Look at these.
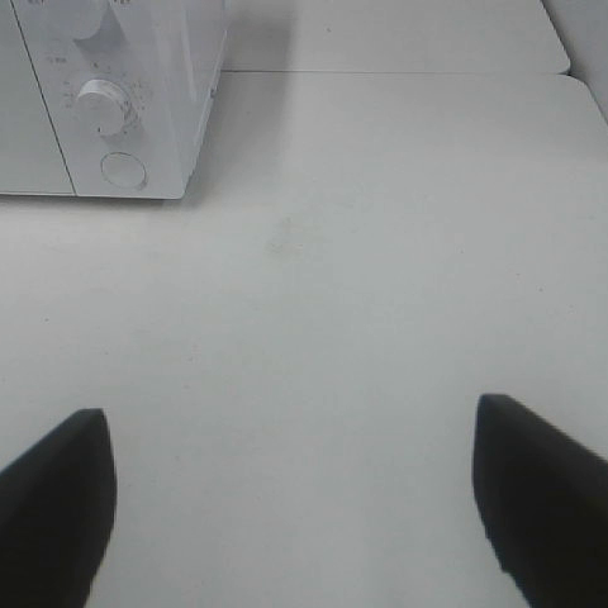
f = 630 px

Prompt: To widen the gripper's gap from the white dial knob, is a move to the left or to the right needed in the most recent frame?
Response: right

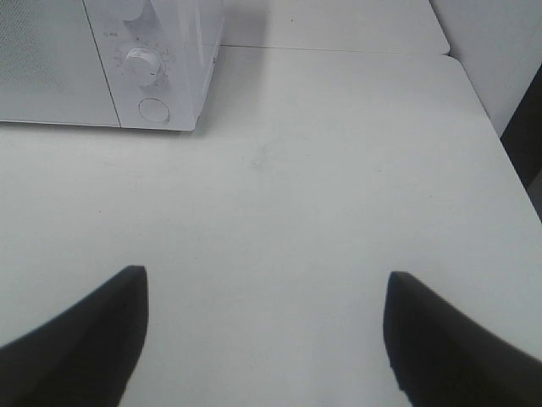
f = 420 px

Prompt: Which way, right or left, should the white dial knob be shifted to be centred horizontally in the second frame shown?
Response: right

